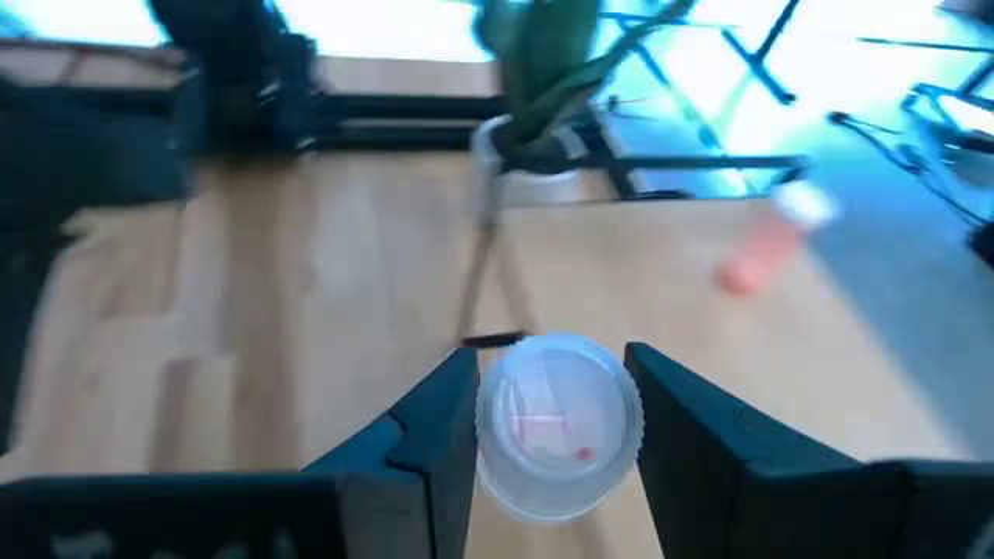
Any idea how wide the pink bottle is?
[A] 1.0in
[B] 1.7in
Answer:
A
Guess the length of the pink bottle.
[A] 2.7in
[B] 1.4in
Answer:
A
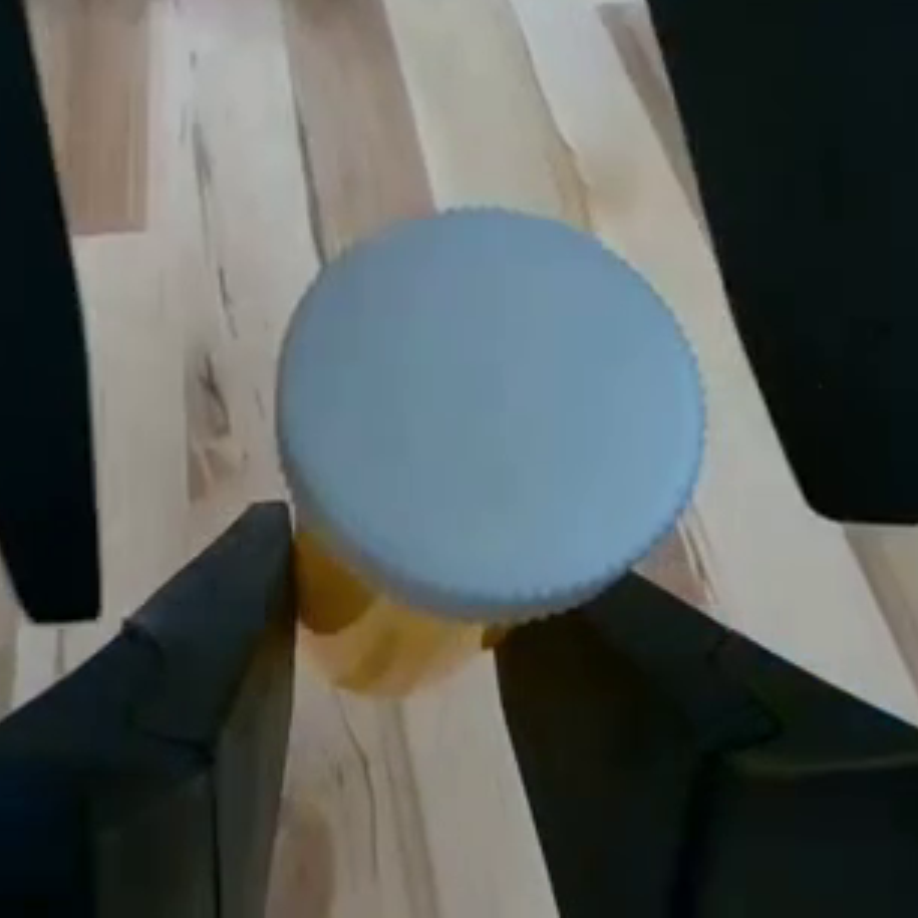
Any idea how wide the white cap at (489, 380) is?
[A] 1.1in
[B] 1.9in
Answer:
A
